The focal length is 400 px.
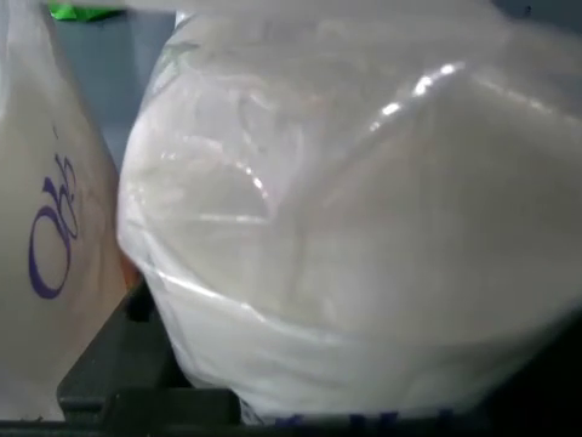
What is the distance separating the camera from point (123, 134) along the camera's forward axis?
1.017 feet

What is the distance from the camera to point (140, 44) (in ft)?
1.261

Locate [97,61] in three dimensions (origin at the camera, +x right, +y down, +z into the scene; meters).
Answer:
(-0.171, -0.139, 0.360)

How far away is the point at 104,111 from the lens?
323 mm

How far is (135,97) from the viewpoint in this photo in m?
0.336

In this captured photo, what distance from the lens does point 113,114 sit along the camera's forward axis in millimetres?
321

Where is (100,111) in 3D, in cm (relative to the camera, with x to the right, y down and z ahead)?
(-15.1, -8.5, 32.3)

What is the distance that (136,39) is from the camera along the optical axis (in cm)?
39.0

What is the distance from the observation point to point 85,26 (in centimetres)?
39.2

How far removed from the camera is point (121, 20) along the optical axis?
0.407 metres

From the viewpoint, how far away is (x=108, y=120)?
31.7cm
